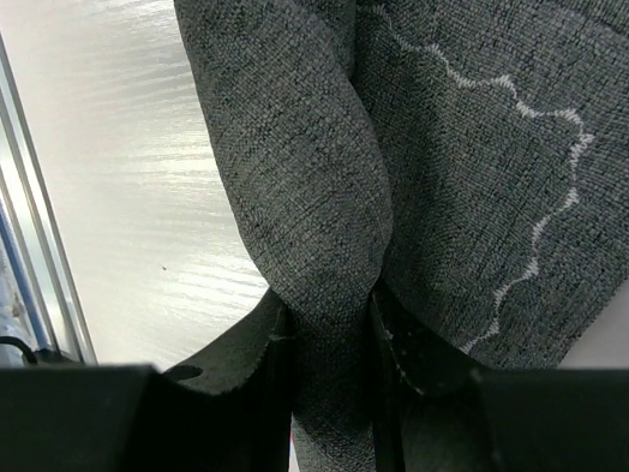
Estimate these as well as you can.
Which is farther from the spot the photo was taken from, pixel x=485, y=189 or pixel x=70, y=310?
Probably pixel x=70, y=310.
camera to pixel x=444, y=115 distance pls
It's 0.116 m away.
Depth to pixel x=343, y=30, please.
Looks like 0.115 m.
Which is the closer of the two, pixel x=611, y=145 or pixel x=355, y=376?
Pixel x=611, y=145 is closer to the camera.
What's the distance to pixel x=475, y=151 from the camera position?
0.114 m.
